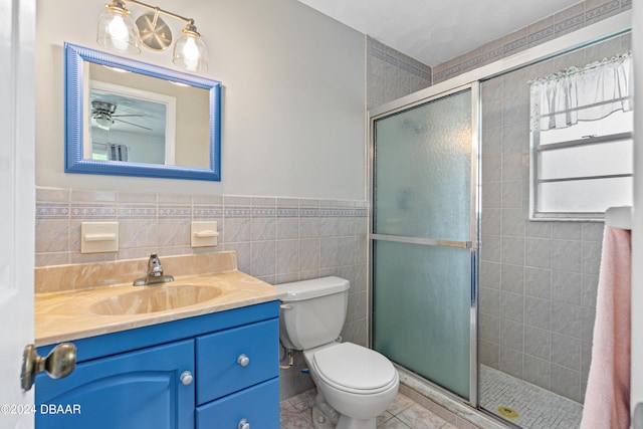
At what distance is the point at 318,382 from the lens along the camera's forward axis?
145 centimetres

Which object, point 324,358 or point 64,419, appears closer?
point 64,419

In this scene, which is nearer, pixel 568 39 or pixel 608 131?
pixel 568 39

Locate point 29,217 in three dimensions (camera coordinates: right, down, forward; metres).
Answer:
(-0.45, 0.00, 0.47)

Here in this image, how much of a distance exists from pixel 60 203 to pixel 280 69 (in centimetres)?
125

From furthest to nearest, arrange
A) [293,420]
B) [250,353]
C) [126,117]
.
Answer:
[293,420], [126,117], [250,353]

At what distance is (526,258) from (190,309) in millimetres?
2065

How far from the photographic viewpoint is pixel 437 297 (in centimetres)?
185

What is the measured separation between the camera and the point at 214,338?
3.46 feet

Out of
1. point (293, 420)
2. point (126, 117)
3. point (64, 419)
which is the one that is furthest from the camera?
point (293, 420)

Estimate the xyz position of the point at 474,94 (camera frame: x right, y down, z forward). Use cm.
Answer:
(80, -62, 162)

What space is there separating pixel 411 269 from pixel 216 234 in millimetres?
1216

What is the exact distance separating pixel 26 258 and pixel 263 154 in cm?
132

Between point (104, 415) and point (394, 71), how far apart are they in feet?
8.25

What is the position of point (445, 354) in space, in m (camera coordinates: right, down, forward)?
(0.73, 0.82, 1.81)

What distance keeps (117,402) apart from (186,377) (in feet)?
0.60

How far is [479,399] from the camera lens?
5.52 feet

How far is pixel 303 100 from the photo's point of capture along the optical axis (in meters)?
1.88

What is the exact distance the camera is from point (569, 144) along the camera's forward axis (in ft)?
6.22

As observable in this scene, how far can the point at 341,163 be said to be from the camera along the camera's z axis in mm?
2062

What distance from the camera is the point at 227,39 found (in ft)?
5.24

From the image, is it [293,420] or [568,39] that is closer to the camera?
[568,39]

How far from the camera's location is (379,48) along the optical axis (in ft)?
7.39
